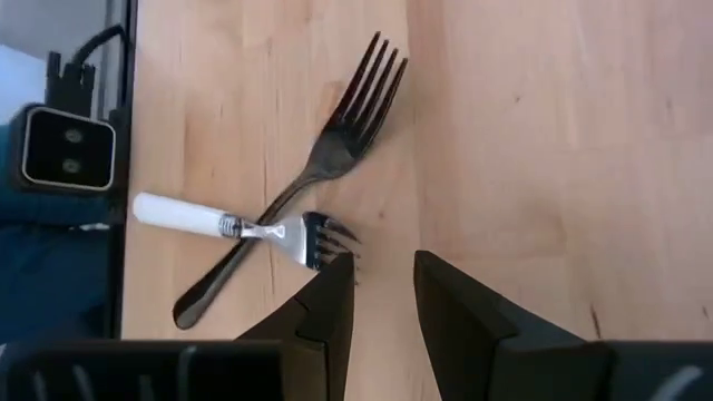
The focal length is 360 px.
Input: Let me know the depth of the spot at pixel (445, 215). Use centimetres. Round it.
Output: 13cm
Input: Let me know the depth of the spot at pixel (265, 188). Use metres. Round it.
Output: 0.17m
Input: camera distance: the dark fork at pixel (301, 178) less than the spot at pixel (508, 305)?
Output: No
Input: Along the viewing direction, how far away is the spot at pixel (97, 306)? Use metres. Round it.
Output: 0.24m
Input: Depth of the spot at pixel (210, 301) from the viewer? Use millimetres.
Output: 182mm
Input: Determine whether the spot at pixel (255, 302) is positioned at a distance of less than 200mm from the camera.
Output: Yes
